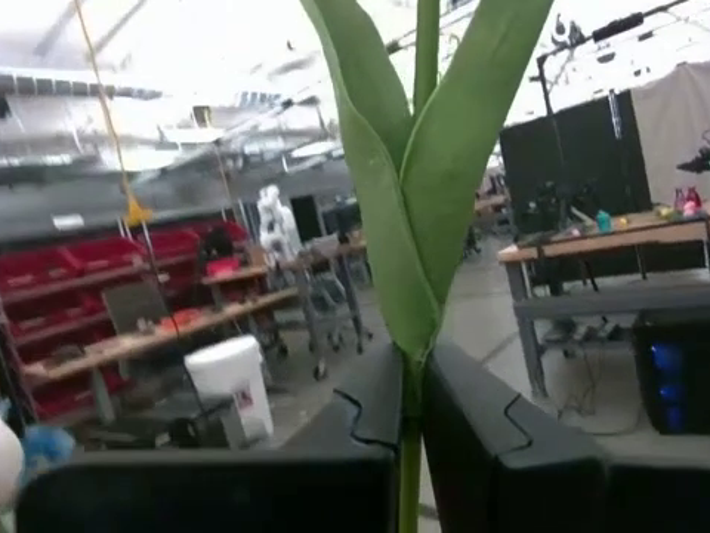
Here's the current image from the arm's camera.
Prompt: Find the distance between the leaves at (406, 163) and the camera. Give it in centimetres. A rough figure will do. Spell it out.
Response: nine centimetres

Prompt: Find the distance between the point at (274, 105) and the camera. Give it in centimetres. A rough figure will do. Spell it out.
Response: five hundred ten centimetres

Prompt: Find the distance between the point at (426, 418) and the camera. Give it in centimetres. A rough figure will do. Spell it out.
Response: nine centimetres

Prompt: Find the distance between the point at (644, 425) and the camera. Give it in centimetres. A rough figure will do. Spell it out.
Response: two hundred five centimetres

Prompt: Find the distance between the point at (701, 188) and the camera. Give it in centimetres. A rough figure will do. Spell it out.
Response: two hundred forty-two centimetres

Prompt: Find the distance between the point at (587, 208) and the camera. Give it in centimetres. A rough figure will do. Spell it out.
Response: two hundred seventy-four centimetres

